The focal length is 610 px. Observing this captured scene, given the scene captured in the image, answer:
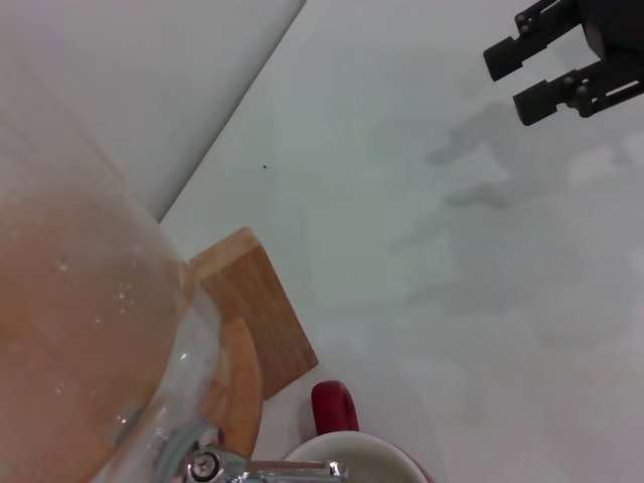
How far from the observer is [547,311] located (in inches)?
14.28

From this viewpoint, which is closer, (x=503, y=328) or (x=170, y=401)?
(x=170, y=401)

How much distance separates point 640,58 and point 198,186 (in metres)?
0.31

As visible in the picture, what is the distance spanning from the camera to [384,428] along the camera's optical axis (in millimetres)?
345

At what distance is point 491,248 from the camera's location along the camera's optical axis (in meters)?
0.39

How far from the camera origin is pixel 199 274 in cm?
26.2

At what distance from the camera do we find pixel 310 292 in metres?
0.40

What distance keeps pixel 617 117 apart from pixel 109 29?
1.130ft

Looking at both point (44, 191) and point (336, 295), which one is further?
point (336, 295)

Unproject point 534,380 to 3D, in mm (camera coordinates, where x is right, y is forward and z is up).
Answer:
(122, 343, -75)

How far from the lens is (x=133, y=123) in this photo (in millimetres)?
423

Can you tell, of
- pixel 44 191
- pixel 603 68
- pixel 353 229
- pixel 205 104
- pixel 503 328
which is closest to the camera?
pixel 44 191

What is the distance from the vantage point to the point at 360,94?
1.615 feet

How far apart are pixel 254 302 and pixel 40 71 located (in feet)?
0.62

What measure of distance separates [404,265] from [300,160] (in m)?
0.12

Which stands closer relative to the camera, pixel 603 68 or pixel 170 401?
pixel 170 401

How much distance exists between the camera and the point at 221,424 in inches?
9.94

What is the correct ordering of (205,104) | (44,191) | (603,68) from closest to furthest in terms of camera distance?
(44,191) < (603,68) < (205,104)

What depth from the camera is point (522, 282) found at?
376mm

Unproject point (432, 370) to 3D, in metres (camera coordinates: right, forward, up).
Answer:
(0.068, 0.357, -0.073)

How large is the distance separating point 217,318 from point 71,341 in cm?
11.3

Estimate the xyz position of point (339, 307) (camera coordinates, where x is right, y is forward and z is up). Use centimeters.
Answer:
(1.6, 39.2, -4.0)

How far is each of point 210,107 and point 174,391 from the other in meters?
0.32
